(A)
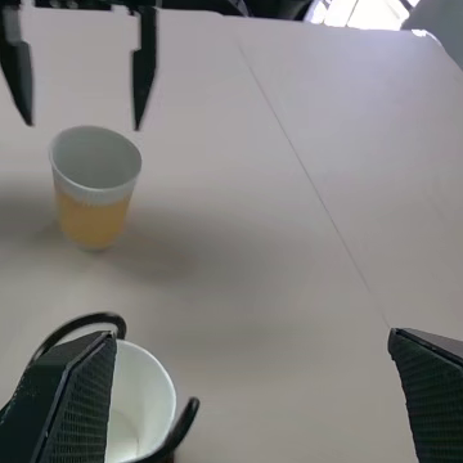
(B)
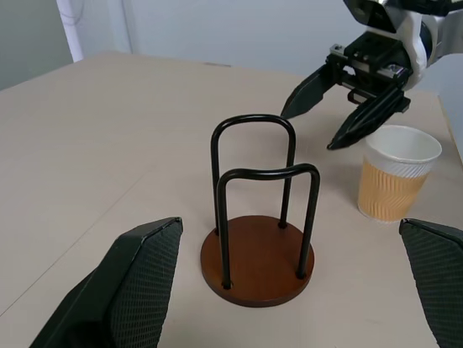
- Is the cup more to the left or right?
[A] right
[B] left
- A
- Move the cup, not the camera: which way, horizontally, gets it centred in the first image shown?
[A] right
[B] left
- A
